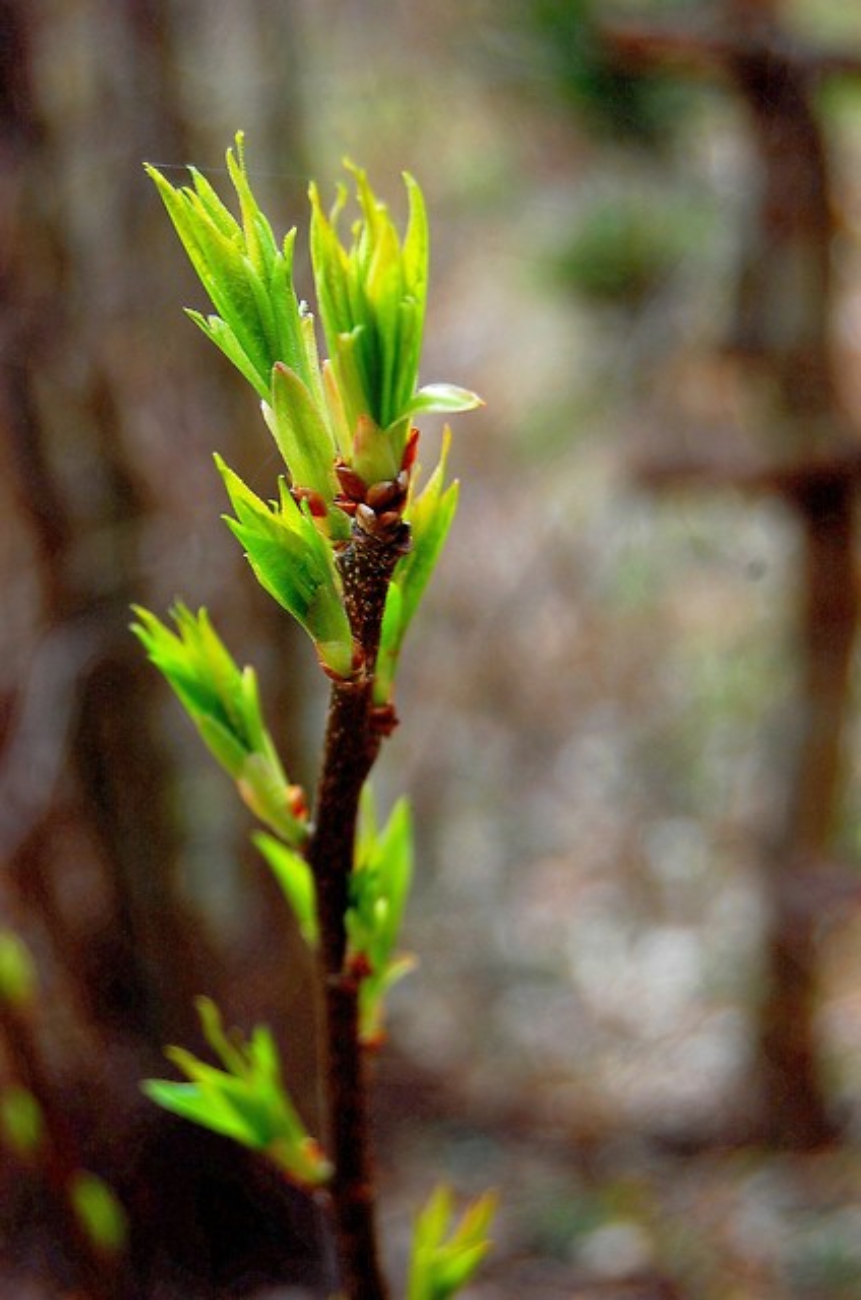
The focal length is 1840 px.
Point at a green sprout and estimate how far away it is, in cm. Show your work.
Pixel: (224, 713)
Opposite edges: (139, 606), (301, 841)
Span in pixels = √((301 - 139)² + (841 - 606)²) = 285 px
Real span ≈ 2.6 cm
Distance from the camera = focal length × real span / span in pixels = 1840 × 2.6 / 285 = 16.8 cm
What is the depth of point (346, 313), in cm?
14.2
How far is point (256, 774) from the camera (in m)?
0.165
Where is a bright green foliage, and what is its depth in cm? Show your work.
Pixel: (350, 323)
Opposite edges: (228, 153), (399, 466)
Span in pixels = √((399 - 228)² + (466 - 153)²) = 357 px
Real span ≈ 2.8 cm
Distance from the camera = focal length × real span / span in pixels = 1840 × 2.8 / 357 = 14.4 cm
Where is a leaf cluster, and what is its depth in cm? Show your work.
Pixel: (242, 1097)
Opposite edges: (169, 1049), (325, 1181)
Span in pixels = √((325 - 169)² + (1181 - 1049)²) = 204 px
Real span ≈ 2.0 cm
Distance from the camera = focal length × real span / span in pixels = 1840 × 2.0 / 204 = 18.0 cm
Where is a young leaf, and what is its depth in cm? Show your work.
Pixel: (378, 908)
Opposite edges: (368, 787), (372, 1045)
Span in pixels = √((372 - 368)² + (1045 - 787)²) = 258 px
Real span ≈ 2.4 cm
Distance from the camera = focal length × real span / span in pixels = 1840 × 2.4 / 258 = 17.1 cm
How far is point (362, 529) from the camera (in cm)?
14.2
